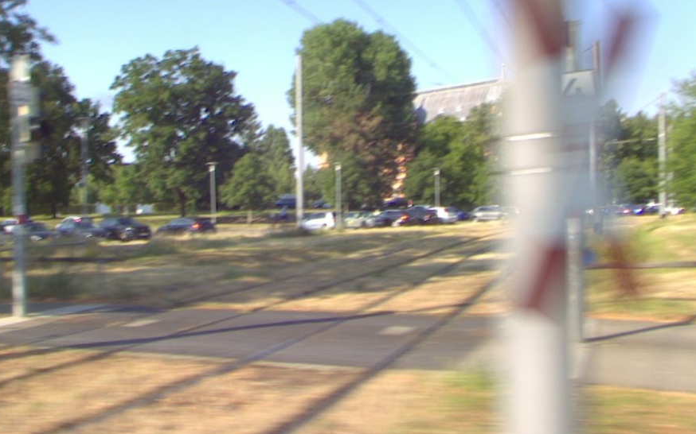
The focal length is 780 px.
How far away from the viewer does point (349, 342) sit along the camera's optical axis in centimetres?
960

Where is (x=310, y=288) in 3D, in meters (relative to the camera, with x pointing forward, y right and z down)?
(16.35, -0.83, 1.44)

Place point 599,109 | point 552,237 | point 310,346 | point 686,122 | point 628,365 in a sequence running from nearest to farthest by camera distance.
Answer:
point 552,237 < point 599,109 < point 628,365 < point 310,346 < point 686,122

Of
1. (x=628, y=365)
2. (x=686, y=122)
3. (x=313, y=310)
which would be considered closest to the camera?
(x=628, y=365)

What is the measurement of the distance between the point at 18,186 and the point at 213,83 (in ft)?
73.5

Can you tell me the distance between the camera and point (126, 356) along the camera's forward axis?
861cm

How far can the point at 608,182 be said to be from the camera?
3.06 metres

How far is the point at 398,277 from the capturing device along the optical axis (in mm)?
18592

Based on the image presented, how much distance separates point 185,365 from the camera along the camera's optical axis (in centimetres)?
816

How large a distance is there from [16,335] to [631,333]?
7818 millimetres

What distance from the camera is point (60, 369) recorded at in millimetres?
7698

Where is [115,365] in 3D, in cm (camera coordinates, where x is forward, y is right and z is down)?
(807, -247, 151)

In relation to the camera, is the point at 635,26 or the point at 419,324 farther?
the point at 419,324

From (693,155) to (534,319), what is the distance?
4423 centimetres

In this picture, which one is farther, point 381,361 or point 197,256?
point 197,256

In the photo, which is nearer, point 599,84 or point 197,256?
point 599,84

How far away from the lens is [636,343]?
29.9ft

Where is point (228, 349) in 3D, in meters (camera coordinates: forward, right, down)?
(8.99, -1.40, 1.48)

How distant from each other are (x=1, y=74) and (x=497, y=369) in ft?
84.5

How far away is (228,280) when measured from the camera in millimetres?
17553

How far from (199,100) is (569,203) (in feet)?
234

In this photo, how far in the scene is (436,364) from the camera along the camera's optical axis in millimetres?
8003

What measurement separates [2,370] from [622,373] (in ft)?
20.2
